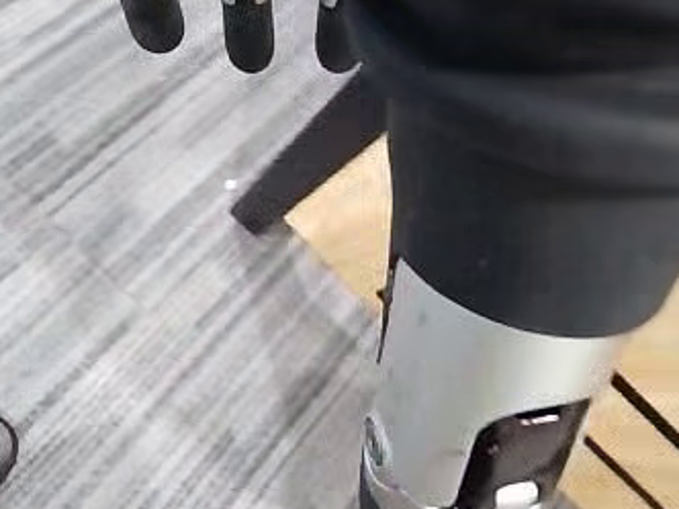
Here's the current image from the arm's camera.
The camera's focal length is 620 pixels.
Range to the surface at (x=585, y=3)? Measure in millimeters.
54 mm.
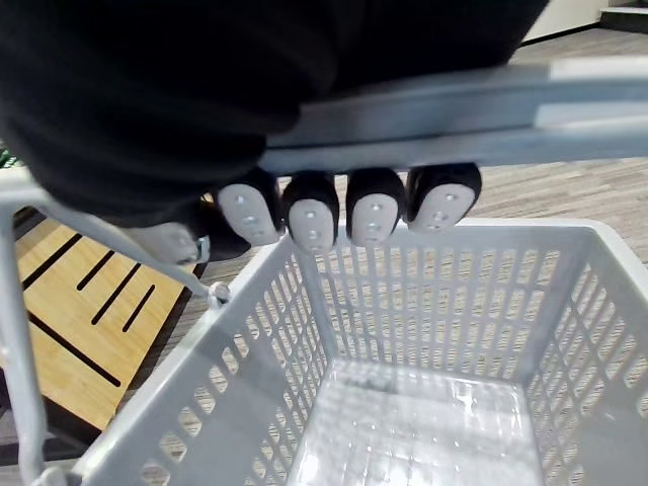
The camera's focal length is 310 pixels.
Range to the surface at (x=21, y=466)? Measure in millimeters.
97 mm.
